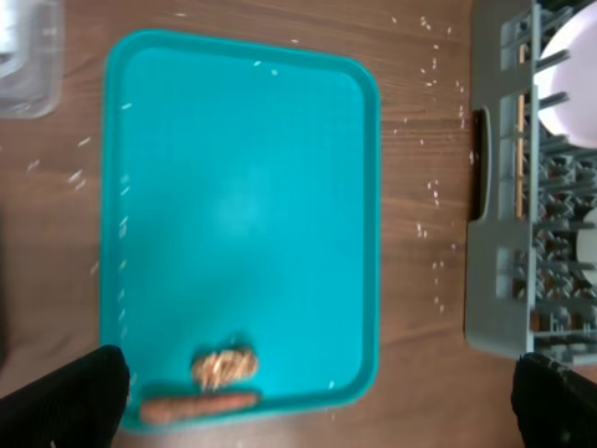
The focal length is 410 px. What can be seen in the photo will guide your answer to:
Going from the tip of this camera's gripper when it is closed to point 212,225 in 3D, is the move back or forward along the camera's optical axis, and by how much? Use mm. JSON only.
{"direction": "forward", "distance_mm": 356}

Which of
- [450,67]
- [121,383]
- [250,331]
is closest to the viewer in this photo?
[121,383]

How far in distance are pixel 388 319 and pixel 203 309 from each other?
228 millimetres

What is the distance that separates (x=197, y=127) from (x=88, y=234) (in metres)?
0.157

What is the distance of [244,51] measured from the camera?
45.6 cm

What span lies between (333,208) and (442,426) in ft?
1.072

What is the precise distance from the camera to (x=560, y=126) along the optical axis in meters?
0.505

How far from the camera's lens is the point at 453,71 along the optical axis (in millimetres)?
540

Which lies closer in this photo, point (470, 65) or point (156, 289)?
point (156, 289)

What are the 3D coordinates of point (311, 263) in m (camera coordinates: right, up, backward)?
(0.016, -0.046, -0.480)

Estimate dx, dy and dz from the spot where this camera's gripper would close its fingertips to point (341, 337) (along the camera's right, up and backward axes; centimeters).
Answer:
(4.8, -10.4, -39.3)

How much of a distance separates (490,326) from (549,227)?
17.0cm

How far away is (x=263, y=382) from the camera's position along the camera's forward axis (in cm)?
46.2

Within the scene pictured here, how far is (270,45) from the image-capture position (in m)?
0.461

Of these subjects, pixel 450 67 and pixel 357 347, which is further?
pixel 450 67

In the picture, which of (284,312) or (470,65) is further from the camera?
(470,65)

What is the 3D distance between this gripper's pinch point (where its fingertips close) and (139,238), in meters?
0.377

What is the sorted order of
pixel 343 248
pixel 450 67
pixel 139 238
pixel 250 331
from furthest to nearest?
1. pixel 450 67
2. pixel 343 248
3. pixel 250 331
4. pixel 139 238

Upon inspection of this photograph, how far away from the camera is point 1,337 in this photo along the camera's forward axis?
400 millimetres

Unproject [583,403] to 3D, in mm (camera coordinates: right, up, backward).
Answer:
(51, -32, -68)

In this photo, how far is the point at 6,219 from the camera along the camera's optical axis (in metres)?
0.403

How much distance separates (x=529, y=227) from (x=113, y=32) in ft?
1.643

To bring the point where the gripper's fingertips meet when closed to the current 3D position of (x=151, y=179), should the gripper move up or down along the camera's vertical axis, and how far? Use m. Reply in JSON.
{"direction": "up", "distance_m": 0.081}

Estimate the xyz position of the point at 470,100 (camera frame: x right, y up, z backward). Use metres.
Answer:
(0.239, 0.172, -0.547)

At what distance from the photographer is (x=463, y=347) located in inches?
21.11

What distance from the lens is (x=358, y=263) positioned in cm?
49.6

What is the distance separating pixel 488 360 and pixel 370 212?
0.901 ft
